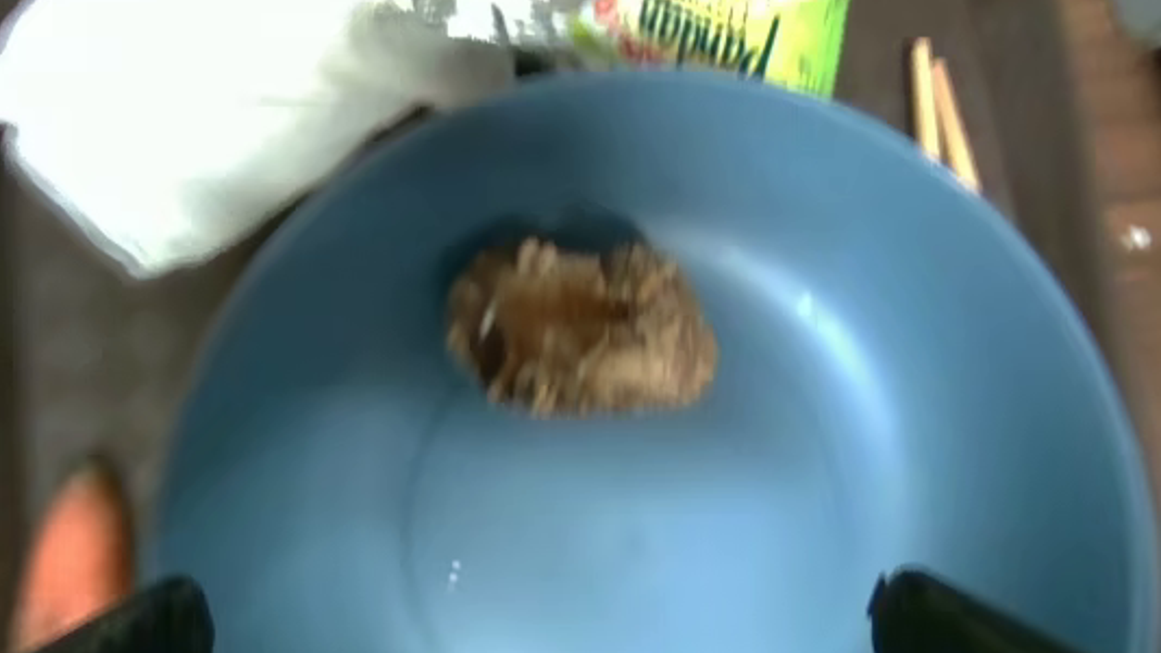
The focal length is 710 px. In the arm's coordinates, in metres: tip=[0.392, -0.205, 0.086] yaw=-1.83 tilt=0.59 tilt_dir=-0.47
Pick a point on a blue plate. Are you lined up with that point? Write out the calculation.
Blue plate: at (498, 580)
Going straight down, the gripper lands at: (493, 535)
Gap right in the image: about 0.002 m
Gap up in the image: about -0.011 m
Image right, in the arm's axes = (cos(yaw), sin(yaw)) = (cos(-1.83), sin(-1.83)) = (-0.256, -0.967)
Image up, in the arm's axes = (-sin(yaw), cos(yaw)) = (0.967, -0.256)
Move = gap right * image right + gap up * image up = 0.002 * (-0.256, -0.967) + (-0.011) * (0.967, -0.256) = (-0.011, 0.001) m
Goal = tip + move = (0.392, -0.205) + (-0.011, 0.001) = (0.381, -0.204) m
Distance to move = sqrt((-0.011)^2 + 0.001^2) = 0.011 m
Lined up (within 0.02 m)? 0.011 < 0.02, so yes
